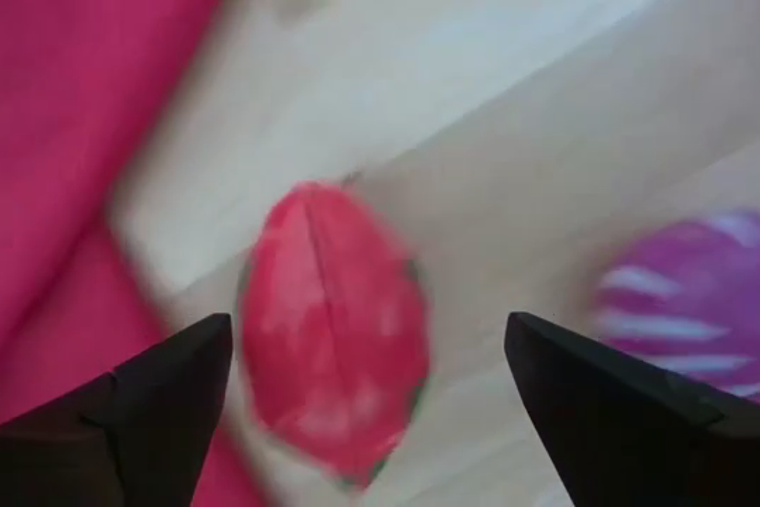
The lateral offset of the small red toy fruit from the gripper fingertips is 1.0 centimetres to the left.
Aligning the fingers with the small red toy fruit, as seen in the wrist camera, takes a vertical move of 0.6 centimetres up.
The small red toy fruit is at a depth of 9.9 centimetres.
